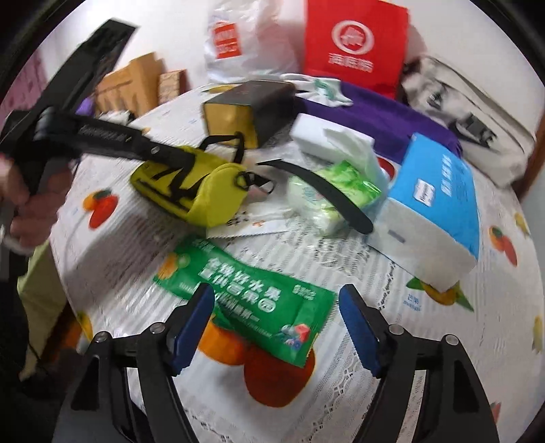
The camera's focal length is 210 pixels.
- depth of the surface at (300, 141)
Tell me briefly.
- 0.20 m.
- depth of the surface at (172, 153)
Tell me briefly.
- 0.16 m.
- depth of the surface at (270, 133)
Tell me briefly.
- 0.25 m.
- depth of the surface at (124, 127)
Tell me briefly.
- 0.10 m.
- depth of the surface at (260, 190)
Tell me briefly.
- 0.20 m.
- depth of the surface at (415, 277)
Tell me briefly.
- 0.15 m.
